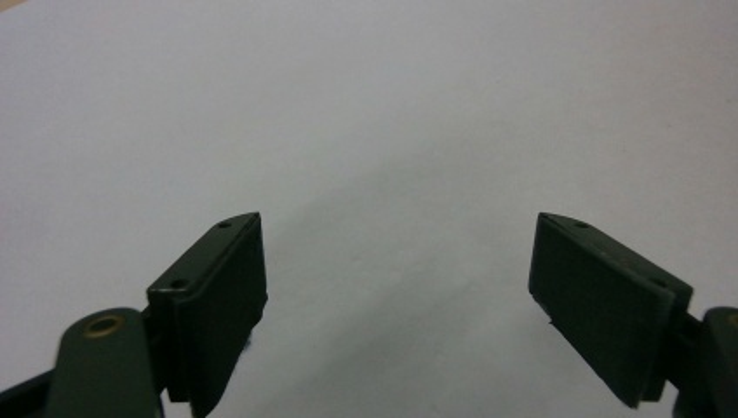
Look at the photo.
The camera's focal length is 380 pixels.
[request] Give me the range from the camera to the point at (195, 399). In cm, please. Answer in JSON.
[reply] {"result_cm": 6.5}
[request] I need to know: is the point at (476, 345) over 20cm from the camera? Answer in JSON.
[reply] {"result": false}
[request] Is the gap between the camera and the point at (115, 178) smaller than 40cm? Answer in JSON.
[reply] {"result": true}
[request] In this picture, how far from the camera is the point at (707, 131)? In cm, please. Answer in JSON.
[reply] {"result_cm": 14.6}
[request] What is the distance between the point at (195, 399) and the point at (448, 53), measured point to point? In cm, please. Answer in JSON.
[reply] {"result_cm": 18.2}
